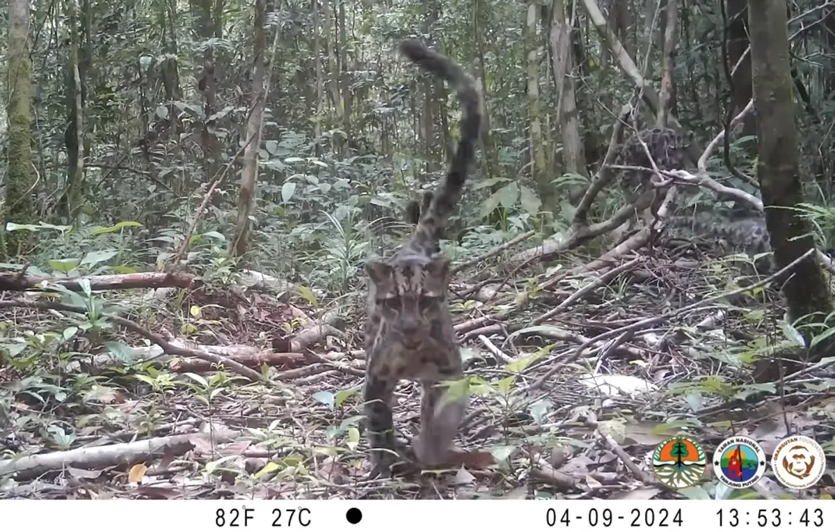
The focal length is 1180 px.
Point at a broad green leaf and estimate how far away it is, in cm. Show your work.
Pixel: (537, 330)
Edges: (510, 333), (564, 329)
Span in the image = √((564 - 510)² + (333 - 329)²) = 54 px
True span ≈ 16.3 cm
Depth = focal length × true span / span in the image = 1180 × 16.3 / 54 = 356.2 cm
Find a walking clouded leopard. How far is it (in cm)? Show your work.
Pixel: (420, 301)
Edges: (387, 471), (450, 60)
Span in the image = √((450 - 387)² + (471 - 60)²) = 416 px
True span ≈ 110.9 cm
Depth = focal length × true span / span in the image = 1180 × 110.9 / 416 = 314.6 cm
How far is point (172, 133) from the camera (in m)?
4.135
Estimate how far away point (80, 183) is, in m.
3.989
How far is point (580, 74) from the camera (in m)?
4.011
